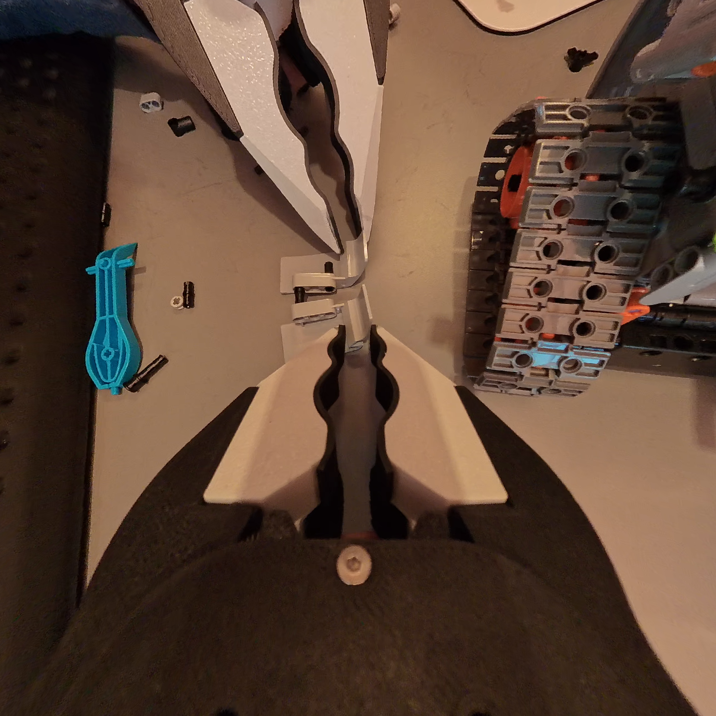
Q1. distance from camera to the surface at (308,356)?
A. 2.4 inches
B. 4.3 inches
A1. B

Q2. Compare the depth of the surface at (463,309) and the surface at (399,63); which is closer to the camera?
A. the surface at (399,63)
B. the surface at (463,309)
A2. B

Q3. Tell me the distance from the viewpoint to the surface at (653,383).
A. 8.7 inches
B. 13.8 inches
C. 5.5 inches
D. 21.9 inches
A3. C

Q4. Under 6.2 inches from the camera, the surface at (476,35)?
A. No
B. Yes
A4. A

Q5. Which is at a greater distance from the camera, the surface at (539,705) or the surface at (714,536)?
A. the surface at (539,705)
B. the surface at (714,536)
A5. B

